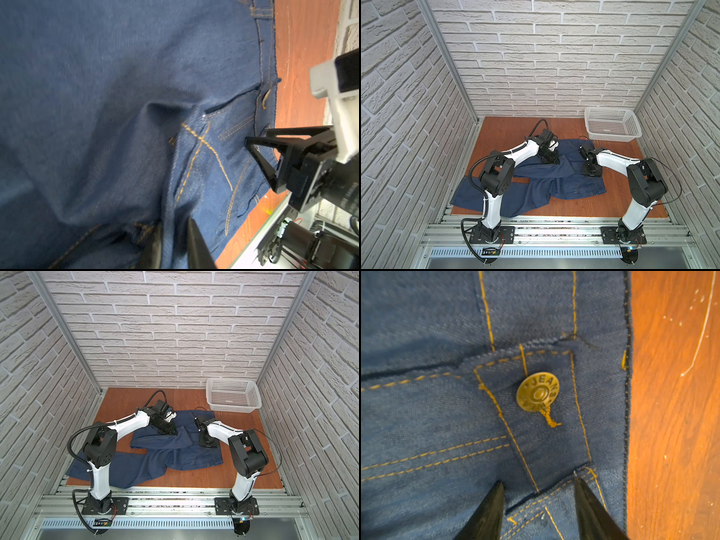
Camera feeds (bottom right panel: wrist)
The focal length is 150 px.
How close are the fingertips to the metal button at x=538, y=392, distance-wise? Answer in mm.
I estimate 60 millimeters.
